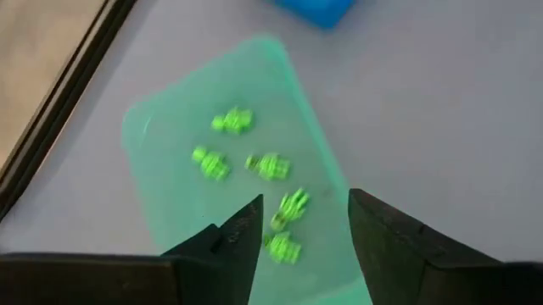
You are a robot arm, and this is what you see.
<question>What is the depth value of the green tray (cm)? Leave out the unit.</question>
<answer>24.8</answer>
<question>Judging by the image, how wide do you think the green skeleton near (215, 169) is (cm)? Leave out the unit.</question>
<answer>2.2</answer>
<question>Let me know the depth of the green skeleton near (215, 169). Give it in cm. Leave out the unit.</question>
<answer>24.1</answer>
